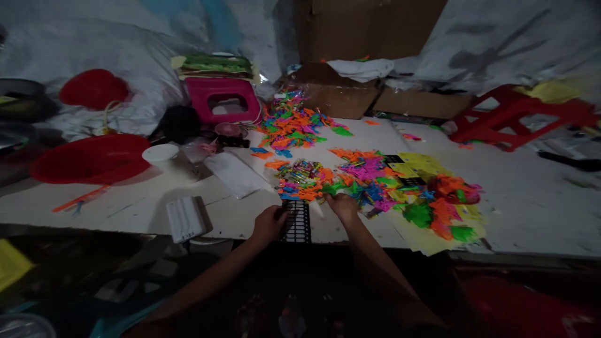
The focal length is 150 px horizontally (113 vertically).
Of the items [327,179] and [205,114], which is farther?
[205,114]

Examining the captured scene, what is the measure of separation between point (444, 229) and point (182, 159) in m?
0.794

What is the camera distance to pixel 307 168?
56.4cm

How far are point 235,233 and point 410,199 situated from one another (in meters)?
0.581

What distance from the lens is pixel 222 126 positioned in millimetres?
648

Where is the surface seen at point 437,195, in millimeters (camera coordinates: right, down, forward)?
(491, 121, 509)

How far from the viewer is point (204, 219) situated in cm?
42.3

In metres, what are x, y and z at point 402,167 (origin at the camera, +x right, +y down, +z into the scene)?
(0.447, -0.008, 0.612)

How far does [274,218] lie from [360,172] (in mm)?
381

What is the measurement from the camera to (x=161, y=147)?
15.40 inches

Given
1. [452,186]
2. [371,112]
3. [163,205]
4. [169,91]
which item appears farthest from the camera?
[371,112]

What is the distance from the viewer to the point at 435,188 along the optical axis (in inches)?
20.37

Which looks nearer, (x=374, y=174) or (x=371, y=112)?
(x=374, y=174)

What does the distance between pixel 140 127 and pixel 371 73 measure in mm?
987

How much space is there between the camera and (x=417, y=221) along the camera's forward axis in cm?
44.9

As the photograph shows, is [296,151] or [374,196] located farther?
[296,151]

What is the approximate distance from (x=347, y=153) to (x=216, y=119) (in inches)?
23.72

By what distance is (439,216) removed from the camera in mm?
445

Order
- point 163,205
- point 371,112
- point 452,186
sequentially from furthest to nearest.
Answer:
point 371,112
point 452,186
point 163,205

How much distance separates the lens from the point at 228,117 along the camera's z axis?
671 millimetres

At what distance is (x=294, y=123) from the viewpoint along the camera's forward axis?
699 mm

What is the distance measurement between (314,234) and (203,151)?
1.824 feet

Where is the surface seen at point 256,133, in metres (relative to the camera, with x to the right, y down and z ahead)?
(-0.179, -0.226, 0.716)
